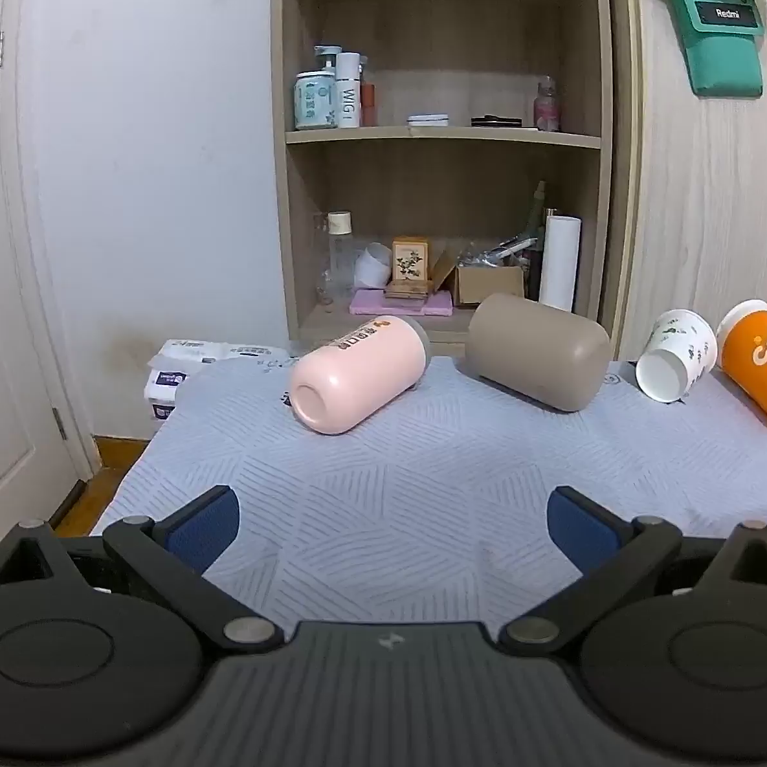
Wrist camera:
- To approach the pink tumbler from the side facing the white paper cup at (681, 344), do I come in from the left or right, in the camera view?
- right
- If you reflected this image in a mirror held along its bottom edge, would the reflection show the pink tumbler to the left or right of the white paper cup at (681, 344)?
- left
